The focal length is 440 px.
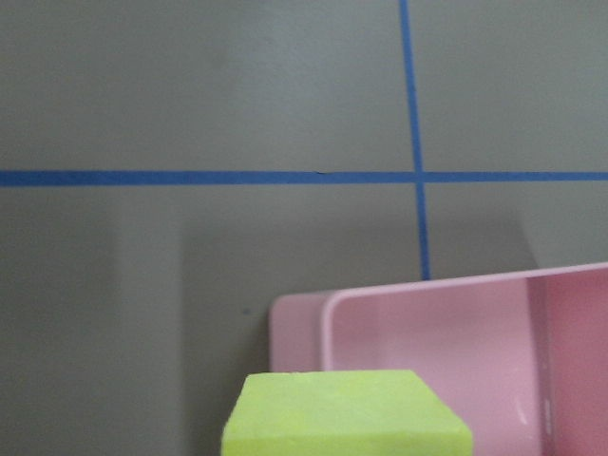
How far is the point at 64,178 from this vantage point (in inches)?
10.68

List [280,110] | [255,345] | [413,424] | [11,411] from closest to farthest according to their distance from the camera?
[413,424], [11,411], [255,345], [280,110]

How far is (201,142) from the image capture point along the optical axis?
1.024 ft

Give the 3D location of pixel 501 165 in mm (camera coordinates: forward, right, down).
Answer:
(444, 198, -65)

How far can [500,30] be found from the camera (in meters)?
0.456

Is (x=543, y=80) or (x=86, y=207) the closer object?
(x=86, y=207)

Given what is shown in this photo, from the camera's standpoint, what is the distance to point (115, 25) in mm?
292

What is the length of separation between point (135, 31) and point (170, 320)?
0.196m

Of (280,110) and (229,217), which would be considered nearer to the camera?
(229,217)

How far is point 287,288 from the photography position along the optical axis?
332 mm

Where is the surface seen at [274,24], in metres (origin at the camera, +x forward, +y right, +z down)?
(0.343, -0.023, -0.160)

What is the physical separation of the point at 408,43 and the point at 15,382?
1.299ft

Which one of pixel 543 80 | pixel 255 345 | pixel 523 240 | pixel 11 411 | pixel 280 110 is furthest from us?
pixel 543 80

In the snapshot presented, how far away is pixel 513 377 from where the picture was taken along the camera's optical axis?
1.398 ft

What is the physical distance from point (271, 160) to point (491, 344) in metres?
0.271

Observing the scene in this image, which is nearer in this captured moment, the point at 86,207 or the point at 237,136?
the point at 86,207

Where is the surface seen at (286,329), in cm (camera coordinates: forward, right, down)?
(28.5, -1.1, 6.4)

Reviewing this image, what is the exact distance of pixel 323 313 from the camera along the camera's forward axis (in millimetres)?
221

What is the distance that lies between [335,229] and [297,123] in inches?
3.50

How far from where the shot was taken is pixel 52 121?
0.894ft

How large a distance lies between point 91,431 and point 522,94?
488 millimetres

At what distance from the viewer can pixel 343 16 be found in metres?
0.373

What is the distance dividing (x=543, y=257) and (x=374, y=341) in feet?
0.752
